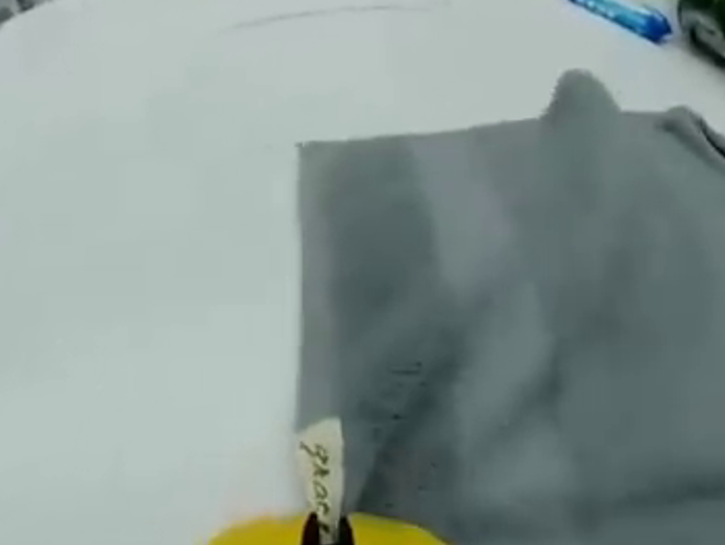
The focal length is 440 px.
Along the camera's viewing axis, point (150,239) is 18.5 centimeters out.
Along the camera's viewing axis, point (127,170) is 21.8 centimeters out.
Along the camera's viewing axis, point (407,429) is 13.1 centimeters out.
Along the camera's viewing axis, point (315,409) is 13.7 centimeters out.
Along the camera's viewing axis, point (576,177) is 20.6 centimeters out.
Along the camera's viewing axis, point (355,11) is 38.5 centimeters out.
